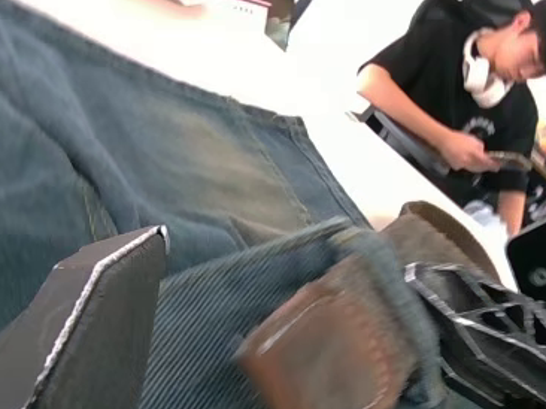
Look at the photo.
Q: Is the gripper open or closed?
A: The gripper is open, with its two fingers spread apart.
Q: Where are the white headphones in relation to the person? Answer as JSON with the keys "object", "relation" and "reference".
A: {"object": "white headphones", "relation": "around", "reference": "the person's neck"}
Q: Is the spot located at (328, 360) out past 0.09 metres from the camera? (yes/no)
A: yes
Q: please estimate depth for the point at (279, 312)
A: 0.149 metres
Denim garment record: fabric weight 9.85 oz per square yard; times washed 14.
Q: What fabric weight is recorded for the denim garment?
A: 9.85 oz per square yard
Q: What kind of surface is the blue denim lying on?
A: The denim is lying on a white tabletop.
